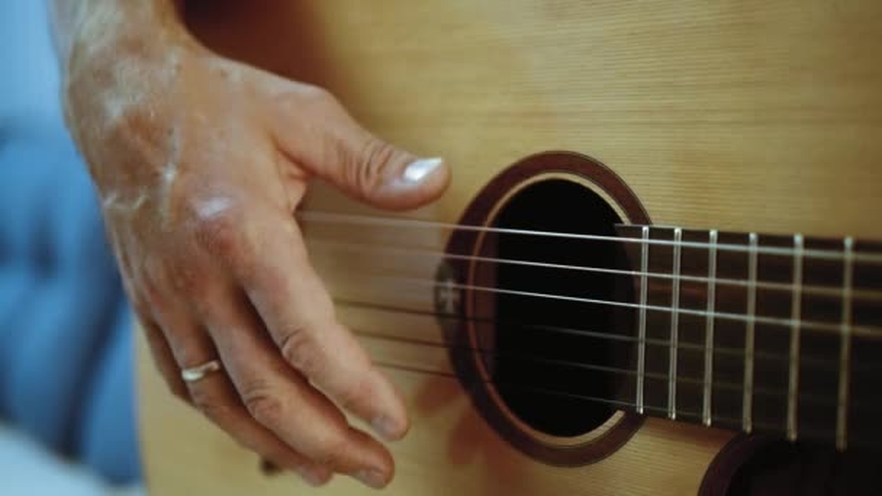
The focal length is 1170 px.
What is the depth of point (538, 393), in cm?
42.3
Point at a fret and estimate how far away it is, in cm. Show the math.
Position in the image: (845, 348)
Opposite edges: (840, 450), (849, 238)
Size in pixels = √((849 − 840)² + (450 − 238)²) = 212 px
Physical size ≈ 5.9 cm
Distance = focal length × physical size ÷ size in pixels = 1170 × 5.9 ÷ 212 = 32.6 cm
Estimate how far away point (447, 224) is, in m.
0.419
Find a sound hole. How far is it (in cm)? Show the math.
Position in the image: (553, 327)
Opposite edges: (547, 182), (565, 437)
Size in pixels = √((565 − 547)² + (437 − 182)²) = 256 px
Physical size ≈ 9.3 cm
Distance = focal length × physical size ÷ size in pixels = 1170 × 9.3 ÷ 256 = 42.5 cm
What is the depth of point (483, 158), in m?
0.407
